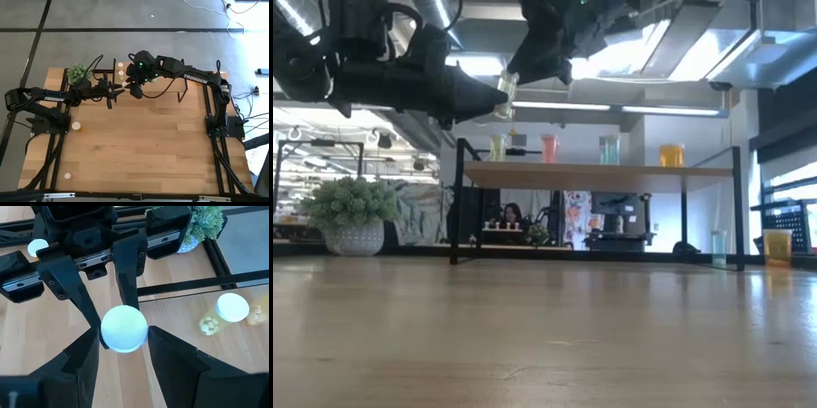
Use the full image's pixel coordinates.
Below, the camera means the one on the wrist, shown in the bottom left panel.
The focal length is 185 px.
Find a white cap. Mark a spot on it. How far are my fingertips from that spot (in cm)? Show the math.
Where the fingertips would meet: at (126, 333), depth: about 10.9 cm
White cap: at (123, 328), depth: about 10.6 cm
Forward = object depth - fingertip depth = 10.6 - 10.9 = -0.3 cm
Right of the fingertips: about -0.2 cm
Down from the fingertips: about -0.4 cm
Total distance = sqrt(forward^2 + right^2 + down^2) = sqrt((-0.3)^2 + (-0.2)^2 + (-0.4)^2) = 0.5 cm
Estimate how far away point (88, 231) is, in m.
0.170
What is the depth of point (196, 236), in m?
0.372
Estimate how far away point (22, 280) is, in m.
0.179
